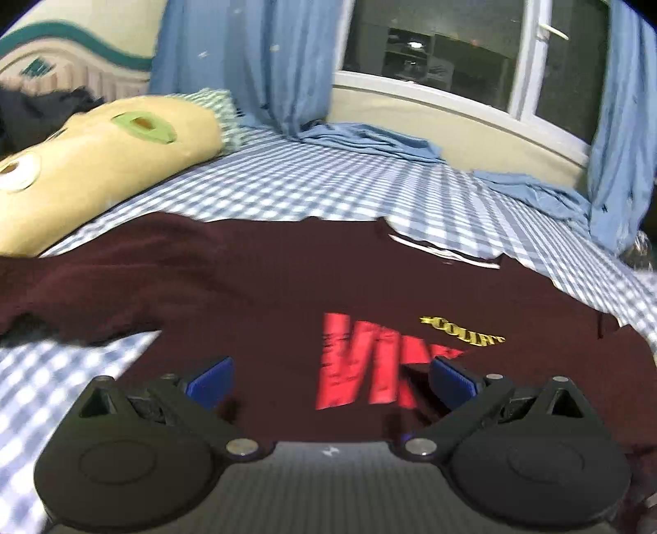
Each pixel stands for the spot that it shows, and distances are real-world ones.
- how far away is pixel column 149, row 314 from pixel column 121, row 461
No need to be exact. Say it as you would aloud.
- two hundred thirteen millimetres
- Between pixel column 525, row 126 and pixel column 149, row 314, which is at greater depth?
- pixel column 525, row 126
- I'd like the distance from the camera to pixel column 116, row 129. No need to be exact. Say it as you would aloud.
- three hundred sixty-six millimetres
